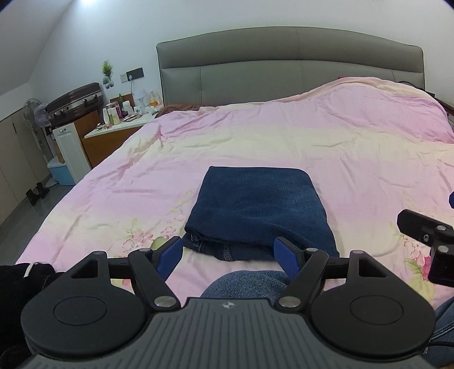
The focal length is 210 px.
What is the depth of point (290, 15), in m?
1.031
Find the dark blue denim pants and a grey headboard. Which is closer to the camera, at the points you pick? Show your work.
Dark blue denim pants: pixel (258, 210), depth ≈ 41.7 cm
Grey headboard: pixel (289, 62), depth ≈ 111.0 cm
Compare the depths: 41.7 < 111.0
Answer: dark blue denim pants
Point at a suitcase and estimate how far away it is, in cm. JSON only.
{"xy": [77, 102], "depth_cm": 138.9}
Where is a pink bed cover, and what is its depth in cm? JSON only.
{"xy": [312, 142], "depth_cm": 69.4}
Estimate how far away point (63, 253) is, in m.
0.397
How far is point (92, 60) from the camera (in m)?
1.477
